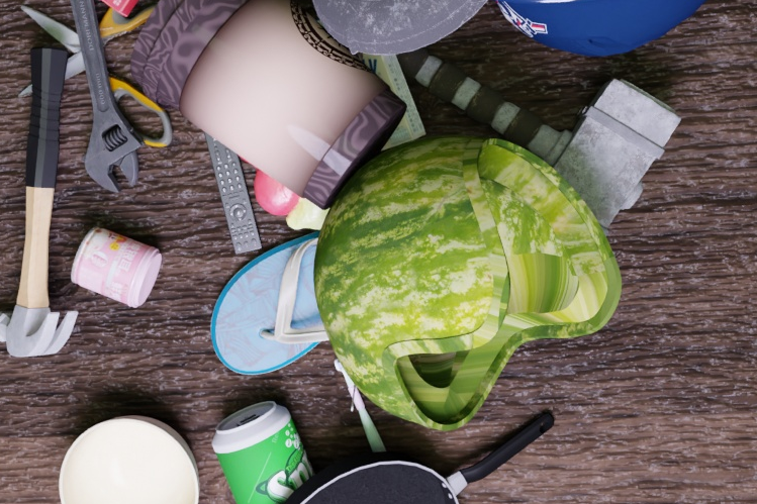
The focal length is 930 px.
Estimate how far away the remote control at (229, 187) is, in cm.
100.0
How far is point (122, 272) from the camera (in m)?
0.96
